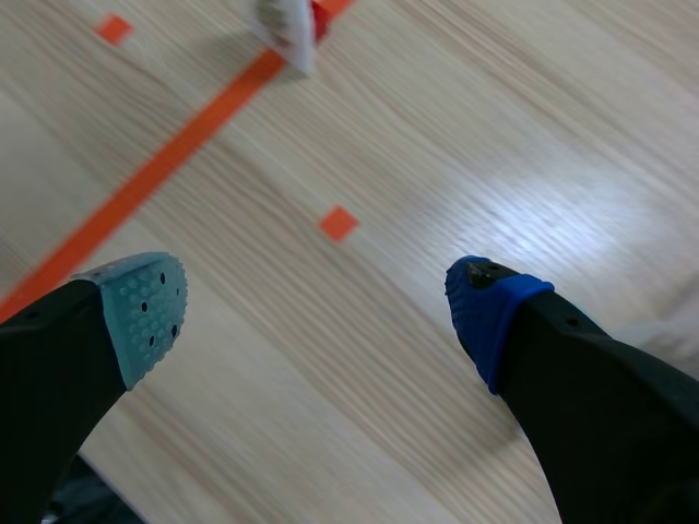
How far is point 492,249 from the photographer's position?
0.28m

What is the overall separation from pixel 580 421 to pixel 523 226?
0.746 feet

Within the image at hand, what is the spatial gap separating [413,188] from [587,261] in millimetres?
126

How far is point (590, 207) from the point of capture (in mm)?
290

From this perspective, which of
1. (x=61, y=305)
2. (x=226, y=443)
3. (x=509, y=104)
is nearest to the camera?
(x=61, y=305)

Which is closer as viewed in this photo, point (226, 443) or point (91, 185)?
point (226, 443)

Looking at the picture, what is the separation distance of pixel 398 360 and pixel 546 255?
0.397 feet

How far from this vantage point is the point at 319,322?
27.2 cm

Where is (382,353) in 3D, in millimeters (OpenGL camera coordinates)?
(17, -59, -270)

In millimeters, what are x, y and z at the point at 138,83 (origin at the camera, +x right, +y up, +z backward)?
(-155, 126, -301)

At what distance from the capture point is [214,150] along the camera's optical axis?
0.961ft

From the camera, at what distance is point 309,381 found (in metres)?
0.27

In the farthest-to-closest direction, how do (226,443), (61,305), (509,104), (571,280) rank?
(509,104) > (571,280) > (226,443) > (61,305)

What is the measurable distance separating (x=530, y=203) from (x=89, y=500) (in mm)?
334

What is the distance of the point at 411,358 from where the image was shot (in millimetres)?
269

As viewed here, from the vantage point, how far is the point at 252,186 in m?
0.29

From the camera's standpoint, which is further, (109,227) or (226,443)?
(109,227)

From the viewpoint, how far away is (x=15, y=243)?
10.95 inches

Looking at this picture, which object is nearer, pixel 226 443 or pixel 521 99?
pixel 226 443

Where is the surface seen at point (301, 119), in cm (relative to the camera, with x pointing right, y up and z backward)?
(-3.8, 9.8, -29.8)

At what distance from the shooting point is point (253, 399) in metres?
0.26

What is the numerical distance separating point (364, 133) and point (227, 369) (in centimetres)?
18.1

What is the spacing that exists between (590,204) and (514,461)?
0.577 feet
